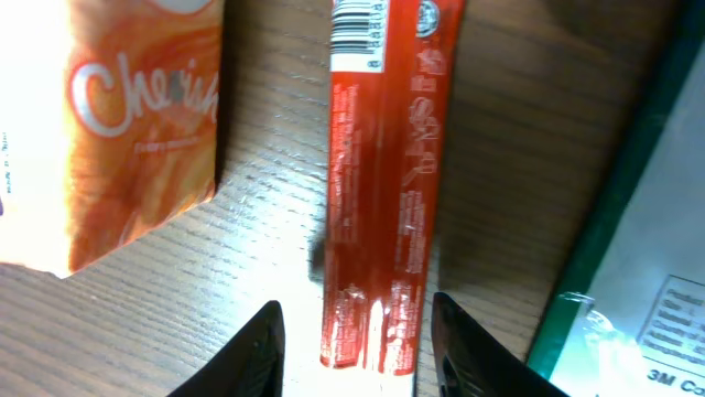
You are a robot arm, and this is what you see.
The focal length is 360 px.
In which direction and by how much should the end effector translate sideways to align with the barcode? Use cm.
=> right by 0.2
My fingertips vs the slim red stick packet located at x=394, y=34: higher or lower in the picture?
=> lower
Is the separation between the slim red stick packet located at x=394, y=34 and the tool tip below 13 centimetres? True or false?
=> true
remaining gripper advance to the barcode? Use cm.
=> 1.6
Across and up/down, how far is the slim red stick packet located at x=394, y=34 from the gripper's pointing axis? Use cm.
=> right by 1.0, then up by 7.1
